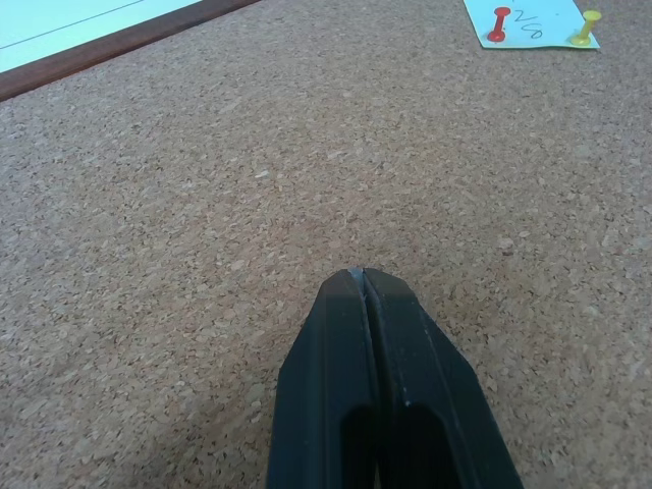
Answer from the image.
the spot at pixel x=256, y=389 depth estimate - 0.092 m.
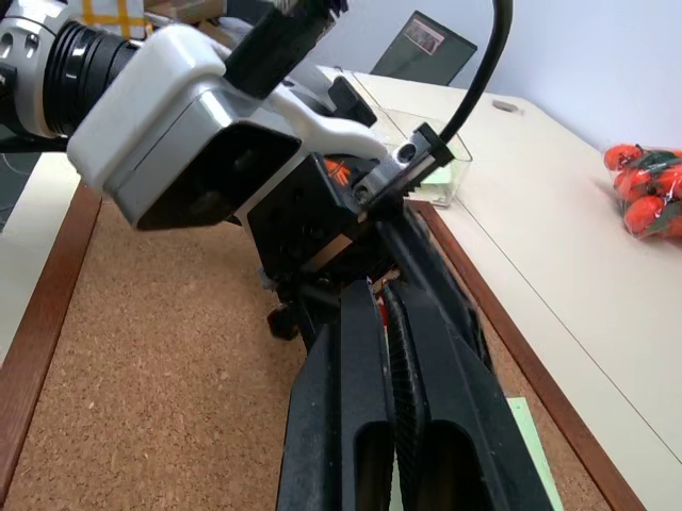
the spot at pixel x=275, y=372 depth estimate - 0.213 m.
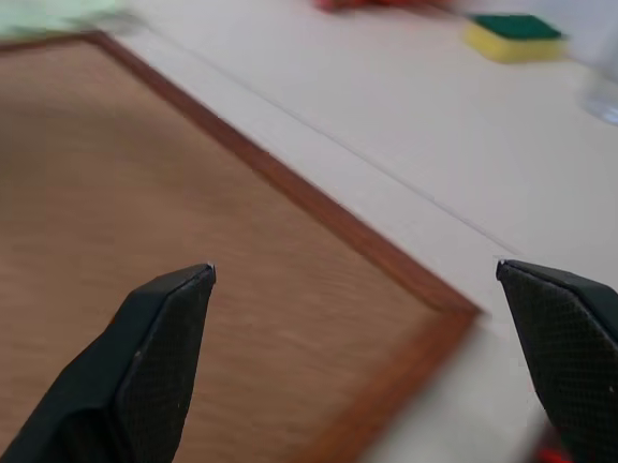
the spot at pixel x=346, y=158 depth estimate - 0.300 m.
